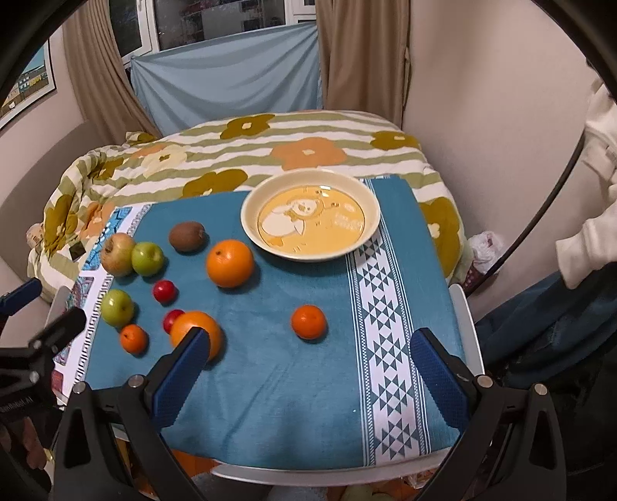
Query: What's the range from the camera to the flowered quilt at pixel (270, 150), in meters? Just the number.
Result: 0.86
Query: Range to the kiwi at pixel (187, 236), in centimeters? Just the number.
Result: 31
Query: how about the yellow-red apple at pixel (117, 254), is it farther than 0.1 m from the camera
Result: Yes.
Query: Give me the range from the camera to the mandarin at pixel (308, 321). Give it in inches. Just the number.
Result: 9
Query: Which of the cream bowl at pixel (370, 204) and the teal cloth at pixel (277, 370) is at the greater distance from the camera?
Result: cream bowl
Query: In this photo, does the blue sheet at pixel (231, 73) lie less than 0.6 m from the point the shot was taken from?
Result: No.
